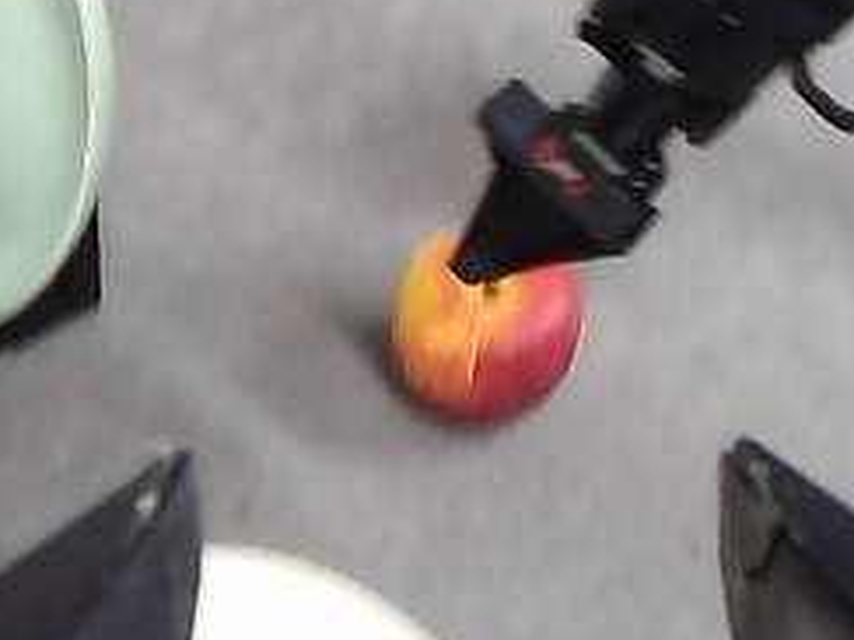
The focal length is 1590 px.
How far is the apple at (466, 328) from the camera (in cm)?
59.8
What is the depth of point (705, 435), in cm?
63.0
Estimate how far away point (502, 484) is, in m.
0.600
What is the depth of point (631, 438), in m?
0.624
